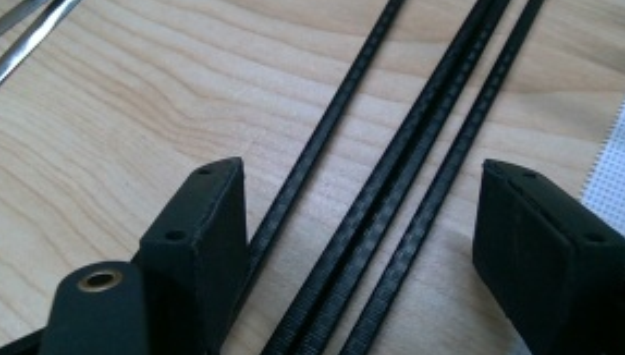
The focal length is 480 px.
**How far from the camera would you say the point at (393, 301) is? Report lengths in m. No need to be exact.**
about 0.10 m

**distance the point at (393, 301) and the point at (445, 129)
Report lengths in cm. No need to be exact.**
about 5 cm

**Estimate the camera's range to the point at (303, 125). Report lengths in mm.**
about 133 mm

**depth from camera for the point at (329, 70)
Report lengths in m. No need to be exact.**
about 0.14 m

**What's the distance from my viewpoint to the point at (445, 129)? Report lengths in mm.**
about 127 mm

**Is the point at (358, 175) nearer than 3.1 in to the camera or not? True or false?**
false

